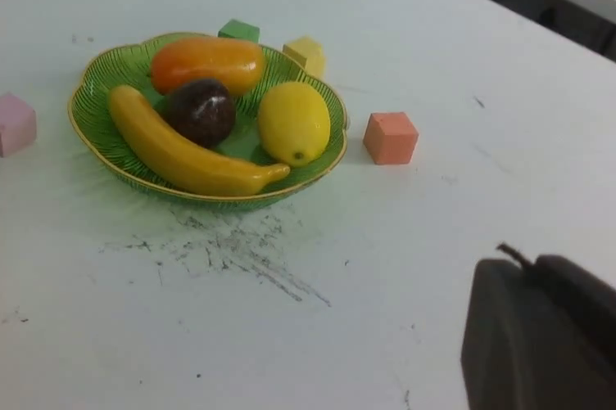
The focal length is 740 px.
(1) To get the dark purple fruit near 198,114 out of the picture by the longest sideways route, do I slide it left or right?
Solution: right
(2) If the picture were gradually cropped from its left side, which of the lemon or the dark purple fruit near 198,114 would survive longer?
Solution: the lemon
